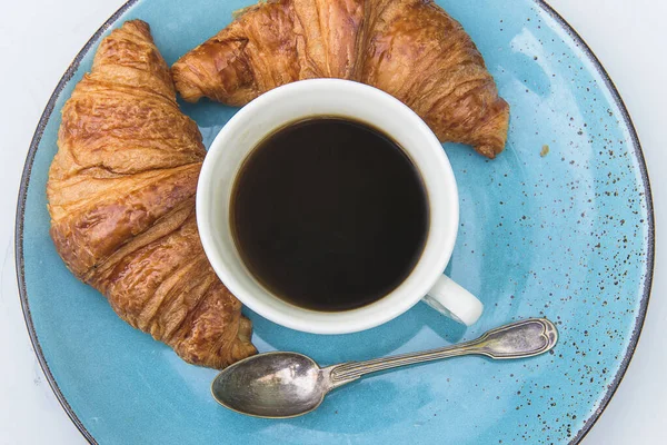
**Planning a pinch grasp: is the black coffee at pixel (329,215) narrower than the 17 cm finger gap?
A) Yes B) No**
A) Yes

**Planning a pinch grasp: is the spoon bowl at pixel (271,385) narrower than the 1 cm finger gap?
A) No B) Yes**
A) No

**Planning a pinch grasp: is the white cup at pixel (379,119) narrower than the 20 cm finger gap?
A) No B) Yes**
B) Yes

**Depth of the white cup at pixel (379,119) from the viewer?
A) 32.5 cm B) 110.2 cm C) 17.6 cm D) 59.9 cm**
A) 32.5 cm

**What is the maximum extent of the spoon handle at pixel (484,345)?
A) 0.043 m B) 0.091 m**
B) 0.091 m

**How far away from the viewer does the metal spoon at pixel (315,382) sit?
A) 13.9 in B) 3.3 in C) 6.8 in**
A) 13.9 in

